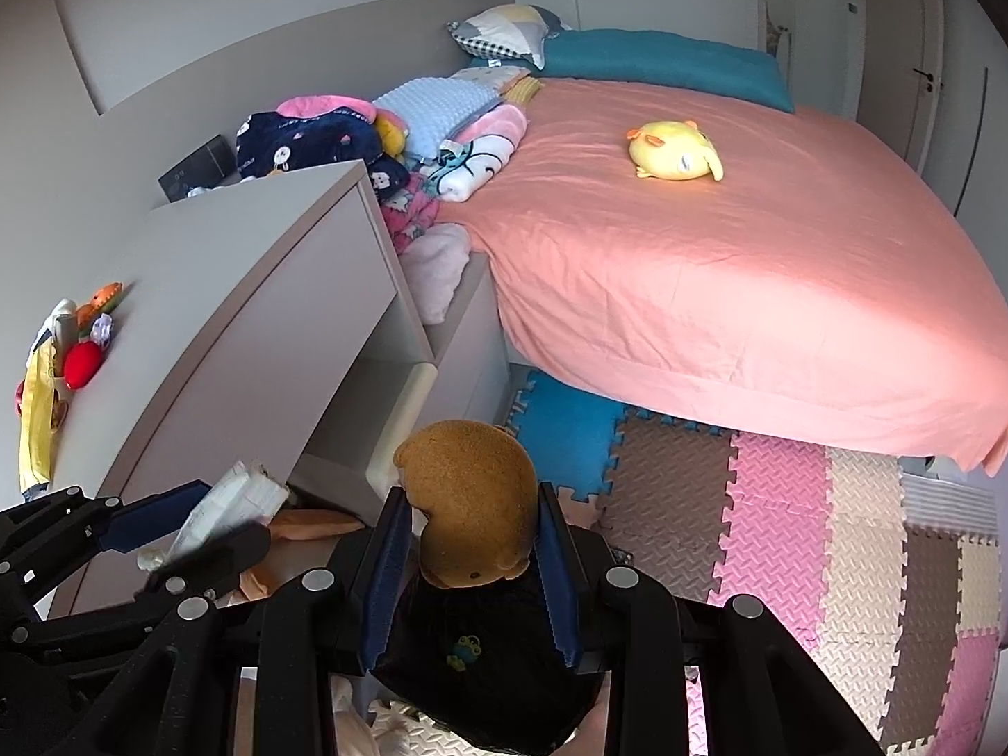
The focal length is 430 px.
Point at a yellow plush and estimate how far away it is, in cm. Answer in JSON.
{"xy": [469, 475], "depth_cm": 10.4}
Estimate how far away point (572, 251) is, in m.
0.71
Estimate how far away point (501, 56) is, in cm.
134.1
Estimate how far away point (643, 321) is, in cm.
74.0
